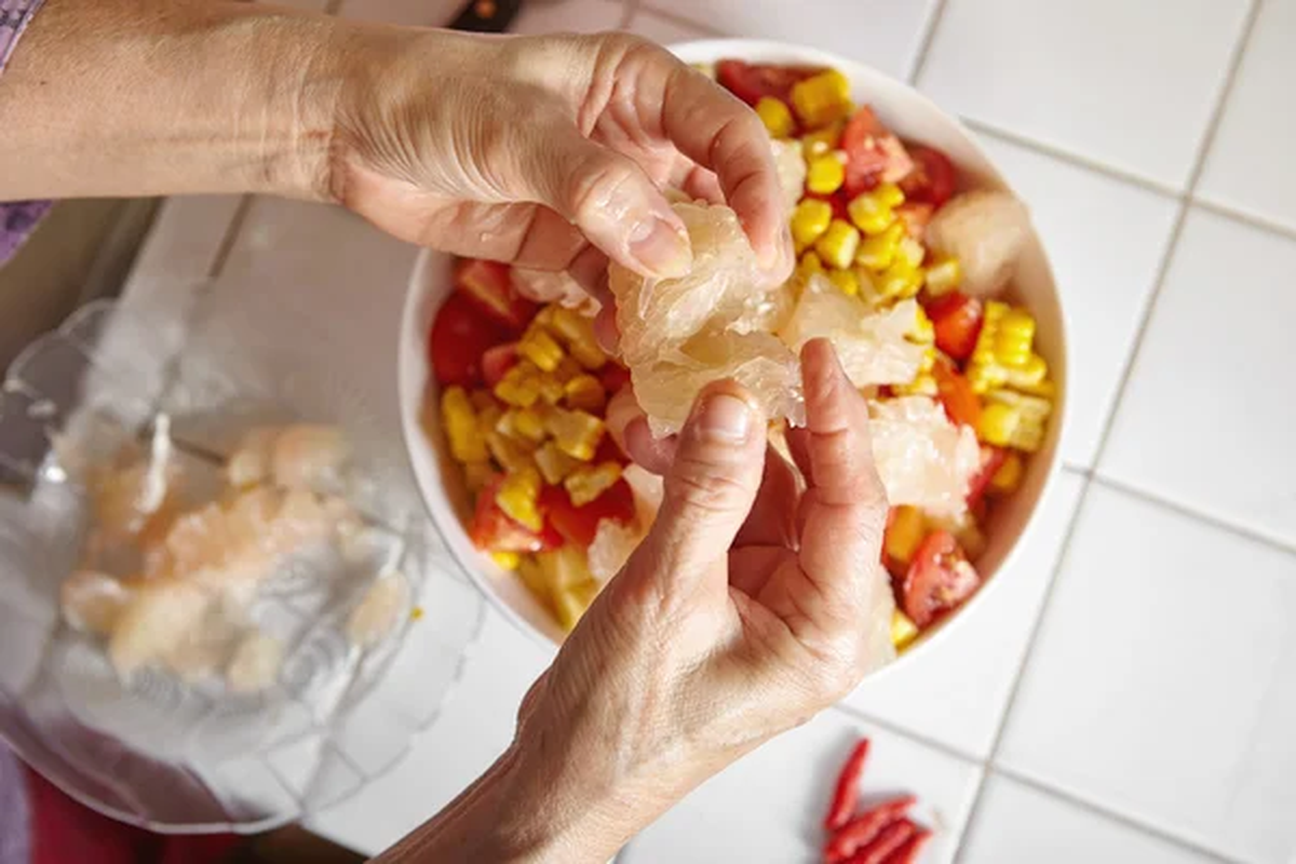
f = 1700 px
How far is the white ceramic bowl at (906, 124) from me, looking through this camera? [inches]
Approx. 22.7 inches
From this vantage point, how far off is the diced red tomato at (761, 78)? [inches]
Approx. 22.7 inches
What is the distance between the camera and the red chili pepper at (847, 789)? [inches]
Approx. 22.7 inches
Which is the more faraway one, the fruit salad in bowl at (854, 288) or the spot at (815, 372)?
The fruit salad in bowl at (854, 288)
Find the distance between the spot at (234, 55) and the camera. [inches]
Approx. 20.2 inches
What depth would a depth sensor at the camera report for the spot at (1156, 534)? [inches]
Approx. 23.1 inches
How far is the spot at (1068, 109) from me, looking through this camera? [inches]
Approx. 23.8 inches
